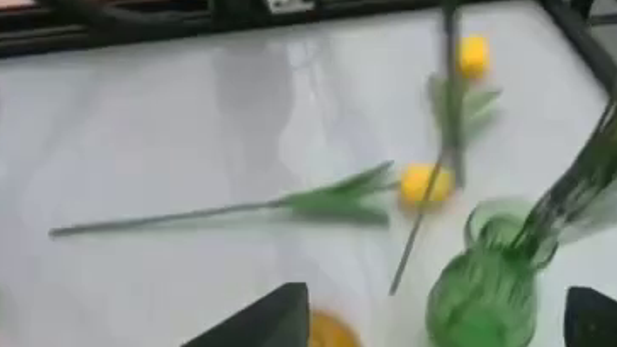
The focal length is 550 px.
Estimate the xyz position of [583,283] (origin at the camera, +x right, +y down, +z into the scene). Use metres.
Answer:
(0.216, 0.086, 0.401)

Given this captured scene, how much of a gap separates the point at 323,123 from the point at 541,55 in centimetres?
25.9

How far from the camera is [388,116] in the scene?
0.538 metres

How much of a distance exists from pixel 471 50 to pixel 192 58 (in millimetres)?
292

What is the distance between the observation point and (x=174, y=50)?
0.625m

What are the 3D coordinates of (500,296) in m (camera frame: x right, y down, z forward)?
(0.111, 0.071, 0.303)

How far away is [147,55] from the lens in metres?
0.620

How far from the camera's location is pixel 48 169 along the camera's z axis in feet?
1.704

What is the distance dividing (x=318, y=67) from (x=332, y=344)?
36.7cm

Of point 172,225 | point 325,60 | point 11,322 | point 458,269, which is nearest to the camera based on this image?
point 458,269

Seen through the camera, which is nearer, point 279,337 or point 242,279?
point 279,337

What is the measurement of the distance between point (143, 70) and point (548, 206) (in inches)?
18.22

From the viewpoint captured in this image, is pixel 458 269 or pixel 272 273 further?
pixel 272 273

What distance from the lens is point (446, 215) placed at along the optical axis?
0.455 meters

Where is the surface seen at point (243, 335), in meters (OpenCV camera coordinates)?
(-0.009, 0.023, 0.079)

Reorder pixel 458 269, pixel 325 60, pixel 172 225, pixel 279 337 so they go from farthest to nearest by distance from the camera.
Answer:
1. pixel 325 60
2. pixel 172 225
3. pixel 458 269
4. pixel 279 337

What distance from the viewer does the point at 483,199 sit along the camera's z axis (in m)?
0.462

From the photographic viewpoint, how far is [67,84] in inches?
23.39

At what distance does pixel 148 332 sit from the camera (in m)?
0.406

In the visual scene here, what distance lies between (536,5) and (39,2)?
537mm

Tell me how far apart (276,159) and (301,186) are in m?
0.041

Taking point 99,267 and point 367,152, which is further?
point 367,152

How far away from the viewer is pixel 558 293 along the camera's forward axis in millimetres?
398
